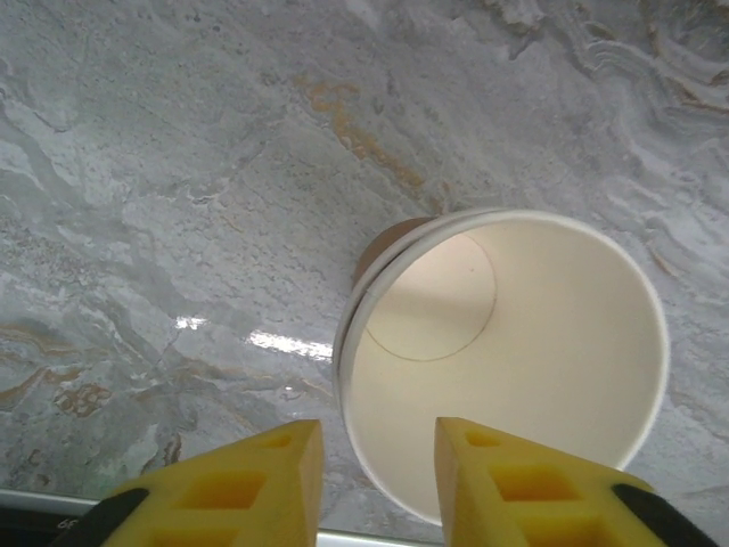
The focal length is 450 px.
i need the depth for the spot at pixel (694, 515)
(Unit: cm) About 26.6cm.
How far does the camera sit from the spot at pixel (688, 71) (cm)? About 20.6cm.
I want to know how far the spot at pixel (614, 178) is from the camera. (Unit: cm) About 21.4cm.
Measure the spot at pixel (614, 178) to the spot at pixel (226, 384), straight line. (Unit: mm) About 212mm.
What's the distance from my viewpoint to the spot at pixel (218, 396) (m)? About 0.217m.
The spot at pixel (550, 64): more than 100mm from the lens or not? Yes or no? Yes.
